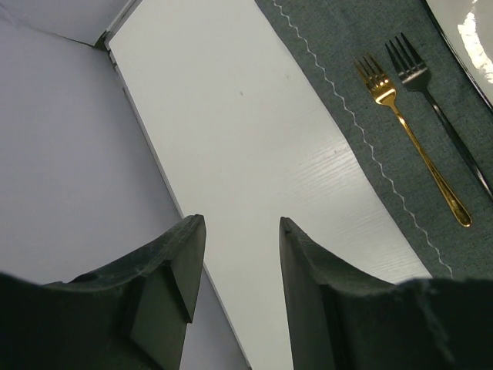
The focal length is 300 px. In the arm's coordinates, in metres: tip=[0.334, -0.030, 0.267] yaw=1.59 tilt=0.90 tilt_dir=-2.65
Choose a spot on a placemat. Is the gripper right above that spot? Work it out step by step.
Placemat: at (326, 34)
Where the gripper would land: (352, 181)
Offset right in the picture ≈ -0.036 m
Offset up in the picture ≈ 0.176 m
Picture right, in the arm's axes = (cos(yaw), sin(yaw)) = (cos(1.59), sin(1.59)) = (-0.019, 1.000)
Picture up, in the arm's axes = (-sin(yaw), cos(yaw)) = (-1.000, -0.019)
Move = offset right × picture right + offset up × picture up = -0.036 × (-0.019, 1.000) + 0.176 × (-1.000, -0.019) = (-0.175, -0.039) m
Goal = tip + move = (0.334, -0.030) + (-0.175, -0.039) = (0.159, -0.069) m
Length of the move = √((-0.175)² + (-0.039)²) = 0.179 m
Lined up (within 0.02 m)? 0.179 ≥ 0.02, so no
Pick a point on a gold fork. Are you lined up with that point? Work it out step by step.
Gold fork: at (380, 86)
Where the gripper would land: (352, 181)
Offset right in the picture ≈ 0.028 m
Offset up in the picture ≈ 0.107 m
Picture right, in the arm's axes = (cos(yaw), sin(yaw)) = (cos(1.59), sin(1.59)) = (-0.019, 1.000)
Picture up, in the arm's axes = (-sin(yaw), cos(yaw)) = (-1.000, -0.019)
Move = offset right × picture right + offset up × picture up = 0.028 × (-0.019, 1.000) + 0.107 × (-1.000, -0.019) = (-0.108, 0.026) m
Goal = tip + move = (0.334, -0.030) + (-0.108, 0.026) = (0.226, -0.004) m
Length of the move = √((-0.108)² + 0.026²) = 0.111 m
Lined up (within 0.02 m)? 0.111 ≥ 0.02, so no
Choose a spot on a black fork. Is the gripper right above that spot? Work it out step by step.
Black fork: at (414, 75)
Where the gripper would land: (352, 181)
Offset right in the picture ≈ 0.062 m
Offset up in the picture ≈ 0.117 m
Picture right, in the arm's axes = (cos(yaw), sin(yaw)) = (cos(1.59), sin(1.59)) = (-0.019, 1.000)
Picture up, in the arm's axes = (-sin(yaw), cos(yaw)) = (-1.000, -0.019)
Move = offset right × picture right + offset up × picture up = 0.062 × (-0.019, 1.000) + 0.117 × (-1.000, -0.019) = (-0.118, 0.060) m
Goal = tip + move = (0.334, -0.030) + (-0.118, 0.060) = (0.216, 0.030) m
Length of the move = √((-0.118)² + 0.060²) = 0.132 m
Lined up (within 0.02 m)? 0.132 ≥ 0.02, so no
